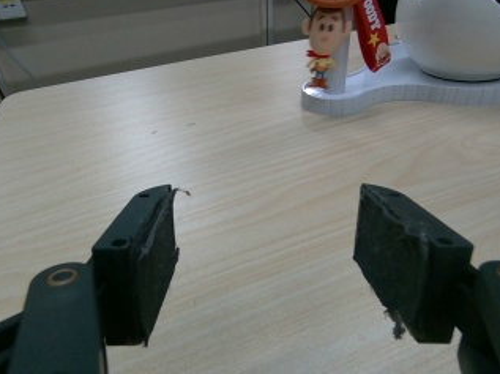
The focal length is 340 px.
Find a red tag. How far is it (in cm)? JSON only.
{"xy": [373, 35], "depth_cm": 27.3}
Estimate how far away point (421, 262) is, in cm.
7.1
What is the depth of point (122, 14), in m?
1.419
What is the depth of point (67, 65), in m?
1.450
